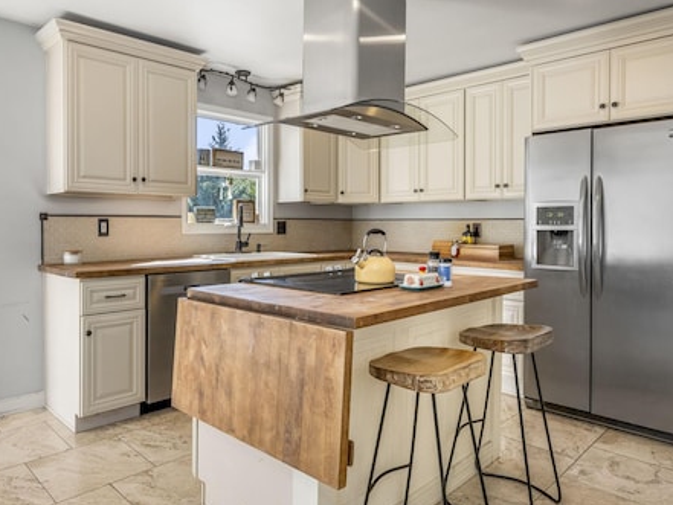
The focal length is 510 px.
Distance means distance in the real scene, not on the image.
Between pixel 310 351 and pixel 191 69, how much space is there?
8.80ft

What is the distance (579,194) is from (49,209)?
3.35 metres

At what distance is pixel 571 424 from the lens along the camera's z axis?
10.8 feet

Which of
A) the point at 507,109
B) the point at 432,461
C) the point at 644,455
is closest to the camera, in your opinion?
the point at 432,461

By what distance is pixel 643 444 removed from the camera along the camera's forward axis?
120 inches

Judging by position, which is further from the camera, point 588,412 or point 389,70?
point 588,412

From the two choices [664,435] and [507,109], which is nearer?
[664,435]

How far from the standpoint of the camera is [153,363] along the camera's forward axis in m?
3.16

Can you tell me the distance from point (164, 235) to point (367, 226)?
219 centimetres

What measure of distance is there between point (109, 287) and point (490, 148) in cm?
293

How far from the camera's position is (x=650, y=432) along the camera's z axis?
313cm

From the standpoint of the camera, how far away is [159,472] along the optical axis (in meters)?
2.48

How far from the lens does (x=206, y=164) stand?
4073 mm

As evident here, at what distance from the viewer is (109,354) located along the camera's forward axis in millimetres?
2948

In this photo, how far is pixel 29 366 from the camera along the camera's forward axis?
318 cm

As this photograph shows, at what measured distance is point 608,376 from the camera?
3.20 m

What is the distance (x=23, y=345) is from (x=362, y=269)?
2.31 meters

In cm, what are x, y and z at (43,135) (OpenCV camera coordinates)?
(-190, -76, 313)

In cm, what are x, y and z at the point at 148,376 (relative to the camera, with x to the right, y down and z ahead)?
(-118, 77, 315)

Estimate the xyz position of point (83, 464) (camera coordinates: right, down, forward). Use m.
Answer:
(-1.27, 1.06, 2.51)

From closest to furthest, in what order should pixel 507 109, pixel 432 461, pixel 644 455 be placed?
pixel 432 461 → pixel 644 455 → pixel 507 109

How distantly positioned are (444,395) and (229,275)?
5.69ft

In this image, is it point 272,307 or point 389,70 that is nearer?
point 272,307
